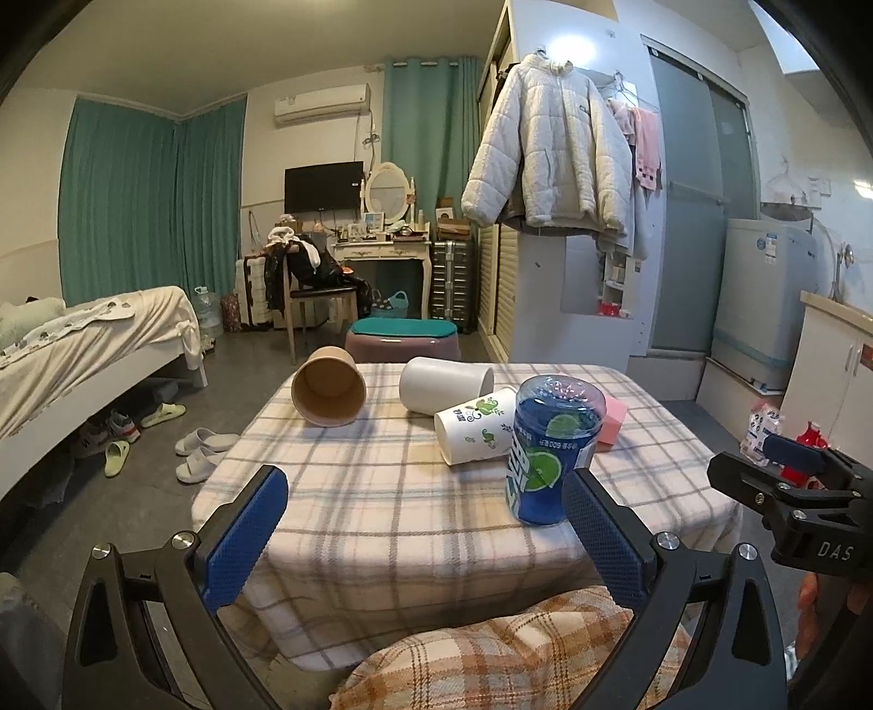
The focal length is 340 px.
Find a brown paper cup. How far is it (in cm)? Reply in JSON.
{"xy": [328, 390], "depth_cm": 44.1}
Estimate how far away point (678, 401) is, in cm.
149.5
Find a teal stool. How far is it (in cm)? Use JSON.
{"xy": [371, 338], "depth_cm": 90.6}
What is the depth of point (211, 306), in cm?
243.4
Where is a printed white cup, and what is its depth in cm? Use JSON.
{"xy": [474, 430], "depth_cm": 30.2}
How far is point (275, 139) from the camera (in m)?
2.345
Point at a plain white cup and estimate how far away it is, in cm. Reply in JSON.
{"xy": [431, 385], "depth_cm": 38.9}
